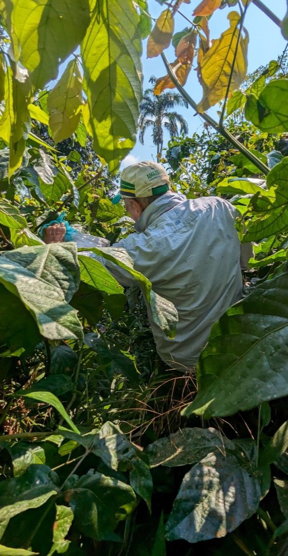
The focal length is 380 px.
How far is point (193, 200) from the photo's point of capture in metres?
1.49

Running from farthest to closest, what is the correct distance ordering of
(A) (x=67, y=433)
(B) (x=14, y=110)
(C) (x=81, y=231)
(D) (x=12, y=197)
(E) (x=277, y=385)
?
(C) (x=81, y=231), (D) (x=12, y=197), (A) (x=67, y=433), (B) (x=14, y=110), (E) (x=277, y=385)

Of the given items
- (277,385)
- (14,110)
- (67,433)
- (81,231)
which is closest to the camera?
(277,385)

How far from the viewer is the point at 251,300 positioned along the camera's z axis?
454 millimetres

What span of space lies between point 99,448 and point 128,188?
1385mm

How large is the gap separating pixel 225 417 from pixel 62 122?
2.05 ft

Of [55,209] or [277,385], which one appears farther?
[55,209]

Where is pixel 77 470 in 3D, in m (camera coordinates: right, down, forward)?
(-0.10, 0.30, 0.58)

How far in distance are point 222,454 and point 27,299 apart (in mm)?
375

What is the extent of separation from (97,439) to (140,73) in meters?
0.47

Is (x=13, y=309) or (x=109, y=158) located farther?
(x=13, y=309)

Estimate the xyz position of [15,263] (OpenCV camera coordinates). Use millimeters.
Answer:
(-184, -21, 541)

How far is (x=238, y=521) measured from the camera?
47 cm

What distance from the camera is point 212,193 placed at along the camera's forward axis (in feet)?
5.97

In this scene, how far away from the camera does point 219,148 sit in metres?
2.69

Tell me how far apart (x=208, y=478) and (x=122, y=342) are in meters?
0.75

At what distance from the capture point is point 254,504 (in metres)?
0.49

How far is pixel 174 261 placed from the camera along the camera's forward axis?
4.47 ft

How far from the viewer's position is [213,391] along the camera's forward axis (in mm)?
384

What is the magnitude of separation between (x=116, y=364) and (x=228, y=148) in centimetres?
217

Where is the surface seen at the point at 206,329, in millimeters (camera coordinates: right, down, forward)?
(224, 184, 1360)

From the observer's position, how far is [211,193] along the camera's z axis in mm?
1816
